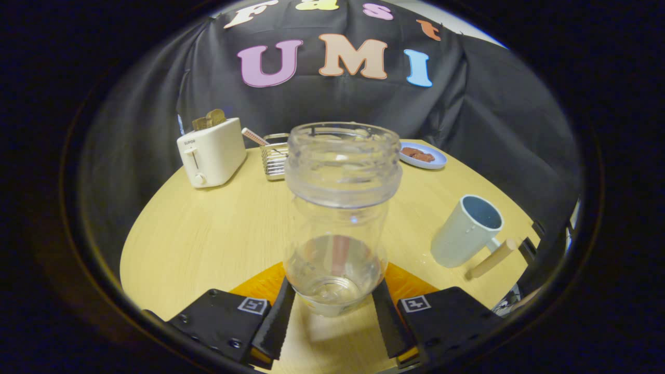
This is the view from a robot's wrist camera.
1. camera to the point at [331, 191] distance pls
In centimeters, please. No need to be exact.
6
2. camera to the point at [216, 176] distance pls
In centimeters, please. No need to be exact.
30
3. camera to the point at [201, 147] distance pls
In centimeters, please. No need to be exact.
25
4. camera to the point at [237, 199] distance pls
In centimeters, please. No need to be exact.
29
